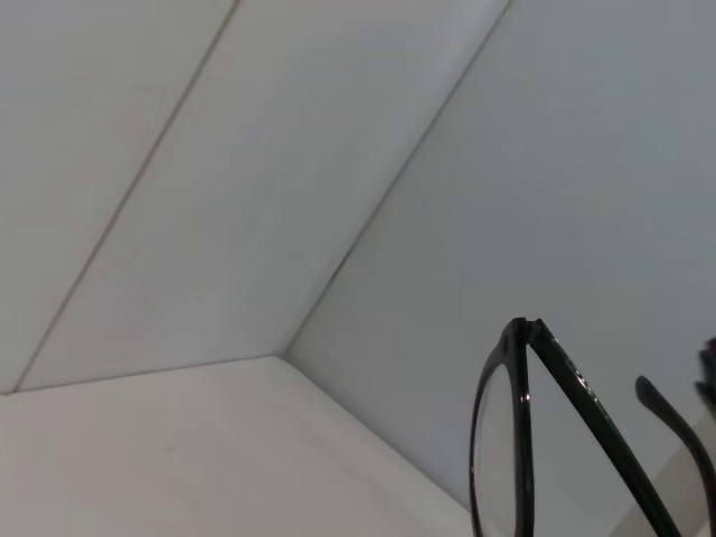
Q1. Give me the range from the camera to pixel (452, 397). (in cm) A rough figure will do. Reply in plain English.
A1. In camera coordinates, pixel (452, 397) has a depth of 71 cm.

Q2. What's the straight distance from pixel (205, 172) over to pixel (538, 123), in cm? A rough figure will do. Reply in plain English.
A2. The distance from pixel (205, 172) to pixel (538, 123) is 37 cm.

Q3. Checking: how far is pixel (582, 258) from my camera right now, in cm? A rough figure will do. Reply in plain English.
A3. The distance between the lens and pixel (582, 258) is 66 cm.

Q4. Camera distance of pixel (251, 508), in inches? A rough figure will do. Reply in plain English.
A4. The distance between the lens and pixel (251, 508) is 19 in.

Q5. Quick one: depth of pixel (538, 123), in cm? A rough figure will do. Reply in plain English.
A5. Measured from the camera, pixel (538, 123) is 67 cm away.

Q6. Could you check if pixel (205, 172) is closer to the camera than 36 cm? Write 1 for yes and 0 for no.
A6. 0

